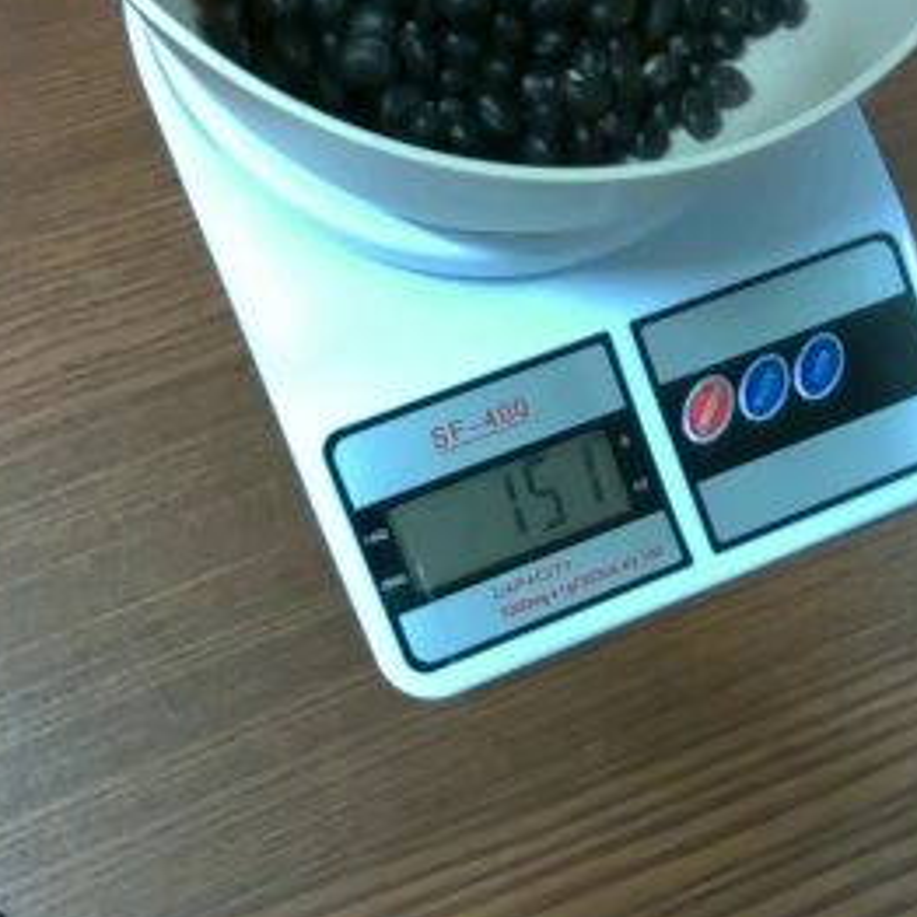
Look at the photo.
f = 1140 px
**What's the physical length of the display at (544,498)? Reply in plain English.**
A ruler laid along the display at (544,498) would read about 5.1 cm.

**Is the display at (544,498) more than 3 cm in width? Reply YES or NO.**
NO

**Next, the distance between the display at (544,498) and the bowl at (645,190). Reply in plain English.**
Measured in 3D, the distance from the display at (544,498) to the bowl at (645,190) is 8.3 cm.

